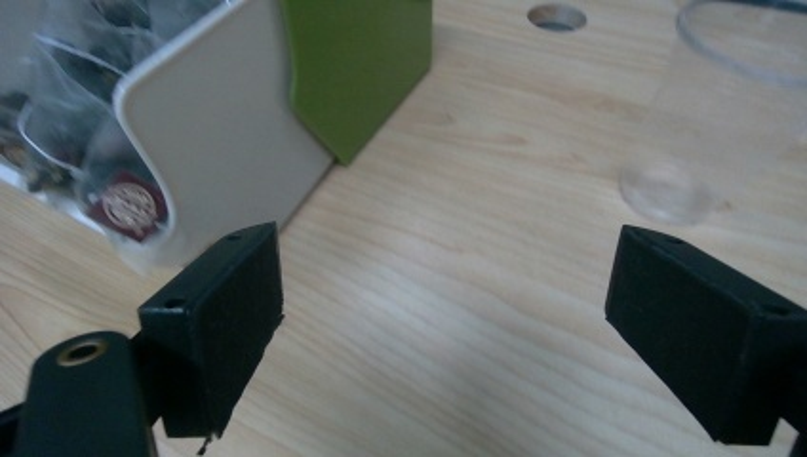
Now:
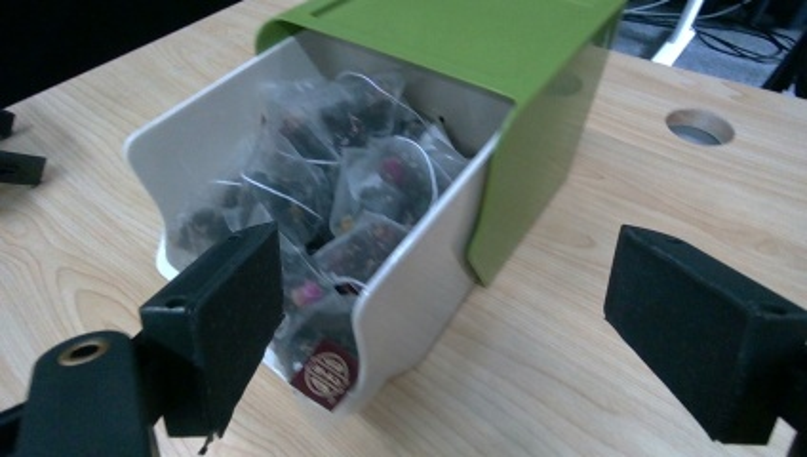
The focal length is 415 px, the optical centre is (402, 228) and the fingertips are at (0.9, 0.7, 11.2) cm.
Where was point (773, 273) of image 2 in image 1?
[608, 126]
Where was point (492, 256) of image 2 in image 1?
[342, 127]
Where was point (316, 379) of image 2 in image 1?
[118, 210]
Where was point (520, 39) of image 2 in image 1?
out of view
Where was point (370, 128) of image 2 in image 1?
out of view
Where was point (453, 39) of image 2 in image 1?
out of view
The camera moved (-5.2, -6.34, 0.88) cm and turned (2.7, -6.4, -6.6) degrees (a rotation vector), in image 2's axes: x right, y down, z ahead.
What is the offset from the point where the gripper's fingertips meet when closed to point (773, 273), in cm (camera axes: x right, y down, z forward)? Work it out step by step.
Match in image 1: (608, 126)
Lens distortion: small
Without the rotation = (608, 126) rotated by (-2.7, 6.4, 6.6) degrees = (677, 169)
Disparity in y = 169 − 273 = -104 px
Pixels from centre = 169 − 228 = -59 px
Depth = (focal length × move down − pixels from centre × move ahead) ÷ disparity = (415 × (-6.34) − (-59) × 0.88) ÷ (-104) = (-2631.1 − (-51.92)) ÷ (-104) = -2579.18 ÷ (-104) = 24.8 cm
Right of the camera ≈ 22.4 cm
Down from the camera ≈ 2.7 cm
From the fingertips = (right, down, depth) − fingertips = (22.4, 2.7, 24.8) − (0.9, 0.7, 11.2) = (21.5, 2.0, 13.6) cm
Between the fingers? no
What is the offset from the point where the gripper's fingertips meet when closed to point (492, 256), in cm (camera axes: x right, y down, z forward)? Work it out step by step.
Match in image 1: (342, 127)
Lens distortion: small
Without the rotation = (342, 127) rotated by (-2.7, 6.4, 6.6) degrees = (400, 145)
Disparity in y = 145 − 256 = -111 px
Pixels from centre = 145 − 228 = -83 px
Depth = (focal length × move down − pixels from centre × move ahead) ÷ disparity = (415 × (-6.34) − (-83) × 0.88) ÷ (-111) = (-2631.1 − (-73.04)) ÷ (-111) = -2558.06 ÷ (-111) = 23.0 cm
Right of the camera = (x − centre x) × depth ÷ focal length = (492 − 402) × 23.0 ÷ 415 = 5.0 cm
Down from the camera = (y − centre y) × depth ÷ focal length = (256 − 228) × 23.0 ÷ 415 = 1.6 cm
From the fingertips = (right, down, depth) − fingertips = (5.0, 1.6, 23.0) − (0.9, 0.7, 11.2) = (4.1, 0.9, 11.8) cm
Between the fingers? no
